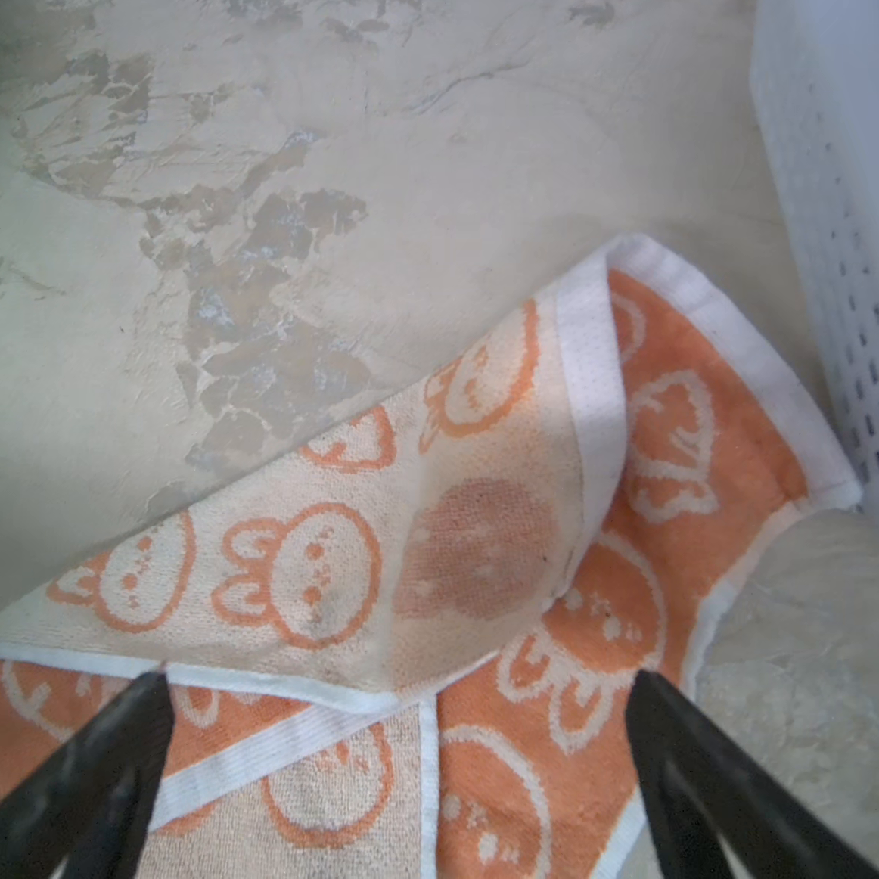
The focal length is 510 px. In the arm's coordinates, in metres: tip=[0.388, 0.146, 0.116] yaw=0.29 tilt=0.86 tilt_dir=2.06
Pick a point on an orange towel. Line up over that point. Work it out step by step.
Orange towel: at (467, 569)
Where the gripper would land: (452, 670)
Gap right in the picture ≈ 0.008 m
Gap up in the picture ≈ 0.032 m
Picture right, in the arm's axes = (cos(yaw), sin(yaw)) = (cos(0.29), sin(0.29)) = (0.958, 0.286)
Picture up, in the arm's axes = (-sin(yaw), cos(yaw)) = (-0.286, 0.958)
Move = gap right * picture right + gap up * picture up = 0.008 * (0.958, 0.286) + 0.032 * (-0.286, 0.958) = (-0.001, 0.033) m
Goal = tip + move = (0.388, 0.146) + (-0.001, 0.033) = (0.387, 0.179) m
Distance to move = sqrt((-0.001)^2 + 0.033^2) = 0.033 m
Lined up before the move (within 0.02 m)? 0.033 >= 0.02, so no
